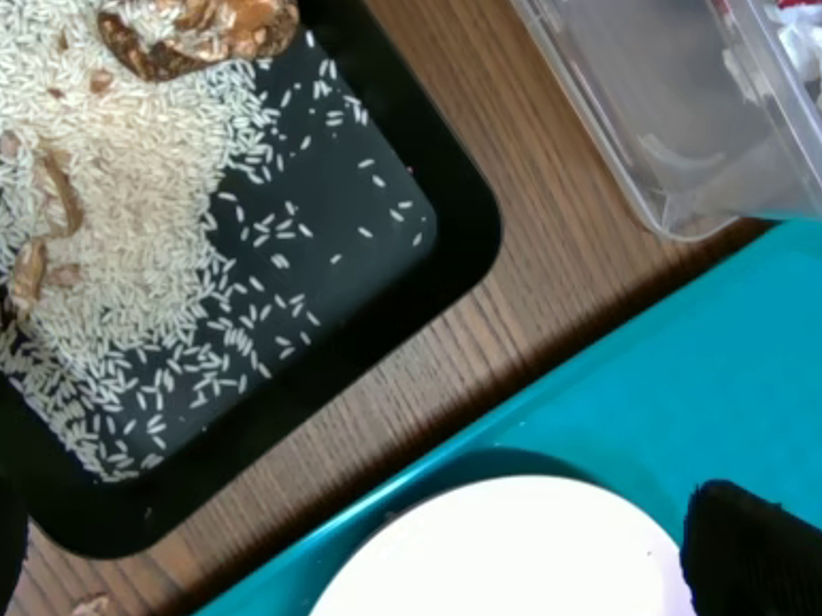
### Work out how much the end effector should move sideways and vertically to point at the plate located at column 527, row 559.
The lateral and vertical move bringing the gripper in line with the plate located at column 527, row 559 is 71 mm right and 168 mm down.

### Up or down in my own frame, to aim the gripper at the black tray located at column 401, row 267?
For pointing at the black tray located at column 401, row 267, the required vertical shift in the gripper frame is down.

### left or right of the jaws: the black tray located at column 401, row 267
For alignment with the black tray located at column 401, row 267, the direction of travel is right.

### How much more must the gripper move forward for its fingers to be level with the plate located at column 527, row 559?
The gripper's remaining advance to be level with the plate located at column 527, row 559 is 135 mm.

